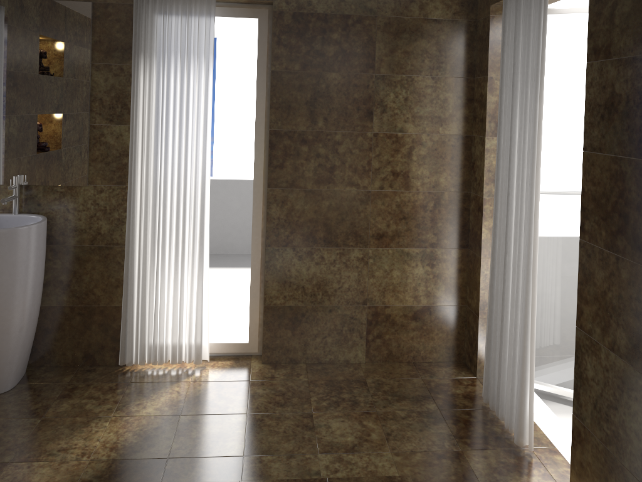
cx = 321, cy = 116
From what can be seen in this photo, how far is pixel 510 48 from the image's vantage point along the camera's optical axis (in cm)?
281

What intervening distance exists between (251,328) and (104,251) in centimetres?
102

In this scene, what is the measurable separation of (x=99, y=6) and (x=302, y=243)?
1.85 metres

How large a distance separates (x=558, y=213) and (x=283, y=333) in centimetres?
177

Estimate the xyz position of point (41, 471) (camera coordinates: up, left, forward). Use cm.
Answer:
(-149, 118, 229)

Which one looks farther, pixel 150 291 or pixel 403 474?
pixel 150 291

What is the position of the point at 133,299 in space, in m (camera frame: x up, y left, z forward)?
(-1.07, 1.10, 3.17)

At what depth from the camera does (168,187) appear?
3220 mm

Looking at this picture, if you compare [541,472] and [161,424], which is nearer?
[541,472]

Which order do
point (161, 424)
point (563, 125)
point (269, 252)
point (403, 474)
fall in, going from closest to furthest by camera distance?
point (403, 474), point (161, 424), point (563, 125), point (269, 252)

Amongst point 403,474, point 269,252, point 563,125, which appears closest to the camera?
point 403,474

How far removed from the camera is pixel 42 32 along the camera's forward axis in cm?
313

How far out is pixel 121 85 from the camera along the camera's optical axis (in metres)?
3.19

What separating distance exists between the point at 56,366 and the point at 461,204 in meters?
2.61

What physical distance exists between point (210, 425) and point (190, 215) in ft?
3.65

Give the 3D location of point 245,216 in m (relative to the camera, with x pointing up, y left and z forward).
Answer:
(-1.08, 0.81, 5.83)

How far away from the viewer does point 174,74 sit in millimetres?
3188

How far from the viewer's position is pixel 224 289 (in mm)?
4681

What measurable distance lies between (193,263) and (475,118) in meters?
1.92

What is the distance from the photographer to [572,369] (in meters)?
3.03

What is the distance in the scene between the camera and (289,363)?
331 centimetres

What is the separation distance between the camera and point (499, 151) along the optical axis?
2.89m

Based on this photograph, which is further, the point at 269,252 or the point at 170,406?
the point at 269,252
